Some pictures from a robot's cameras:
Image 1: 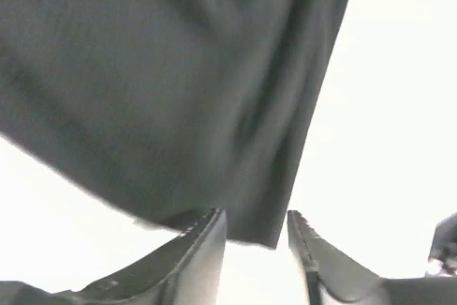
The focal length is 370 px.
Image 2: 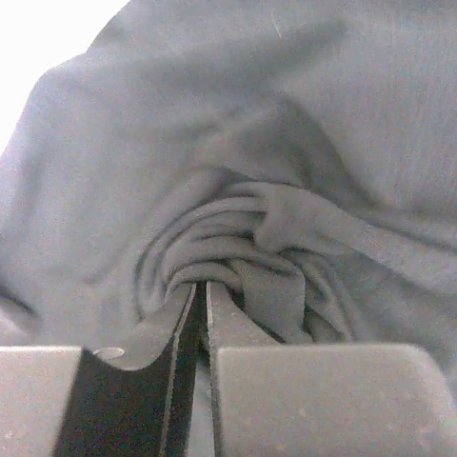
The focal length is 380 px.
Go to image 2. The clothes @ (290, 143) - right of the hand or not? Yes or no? yes
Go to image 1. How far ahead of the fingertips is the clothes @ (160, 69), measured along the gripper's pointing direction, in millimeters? around 53 millimetres
